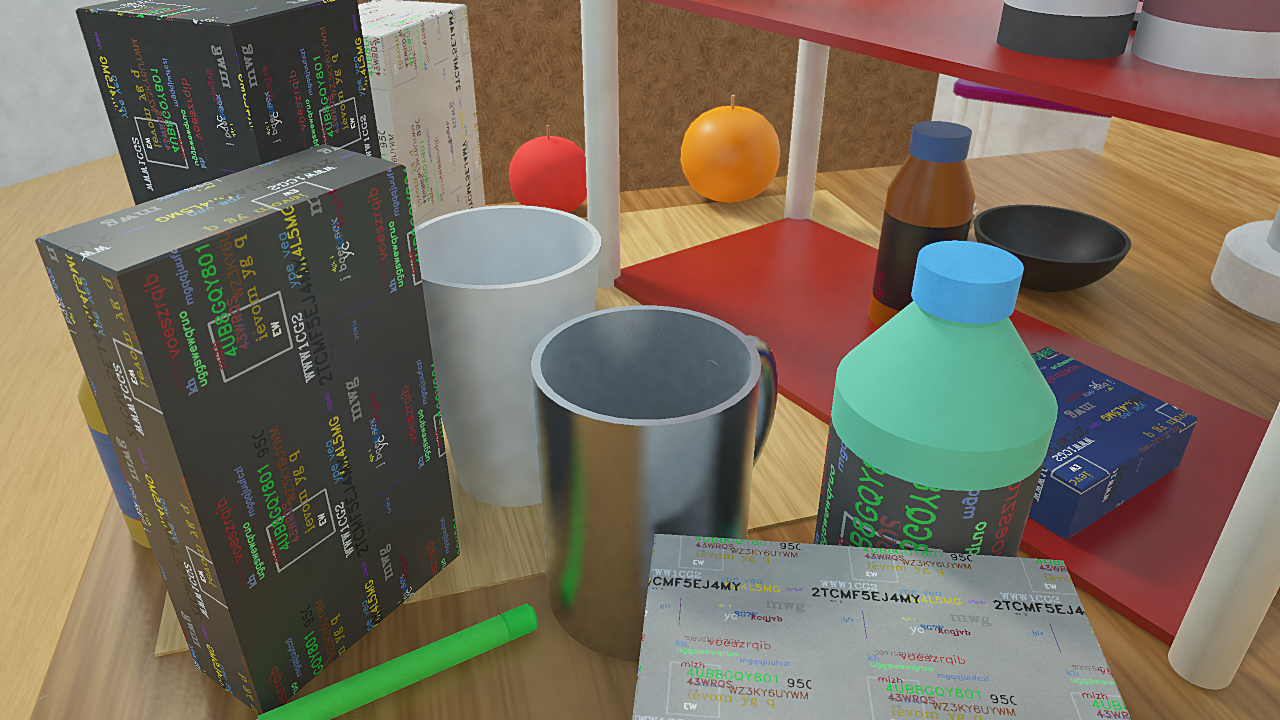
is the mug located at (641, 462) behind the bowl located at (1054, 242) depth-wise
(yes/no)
no
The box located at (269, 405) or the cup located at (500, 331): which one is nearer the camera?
the box
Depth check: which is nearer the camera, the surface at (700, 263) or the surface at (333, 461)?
the surface at (333, 461)
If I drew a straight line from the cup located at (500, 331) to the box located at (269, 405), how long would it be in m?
0.095 meters
